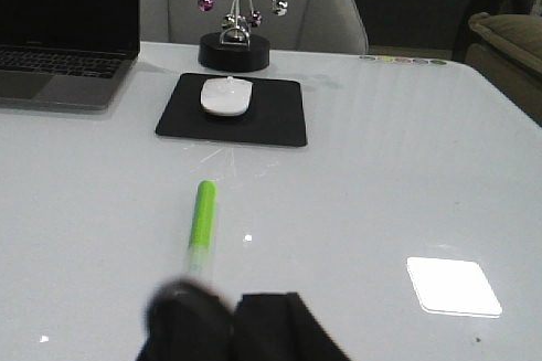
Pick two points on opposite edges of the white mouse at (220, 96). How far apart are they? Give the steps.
Real span ≈ 5.7 cm
Edge pixels: (201, 96), (250, 96)
Apparent span = 250 − 201 = 49 px
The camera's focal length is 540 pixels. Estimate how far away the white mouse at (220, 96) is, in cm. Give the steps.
Depth = focal length × real span / apparent span = 540 × 5.7 / 49 = 62.8 cm
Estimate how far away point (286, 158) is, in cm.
54.9
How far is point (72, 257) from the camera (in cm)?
39.4
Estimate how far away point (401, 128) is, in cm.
63.2
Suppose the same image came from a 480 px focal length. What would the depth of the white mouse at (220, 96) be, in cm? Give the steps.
Depth = focal length × real span / apparent span = 480 × 5.7 / 49 = 55.8 cm
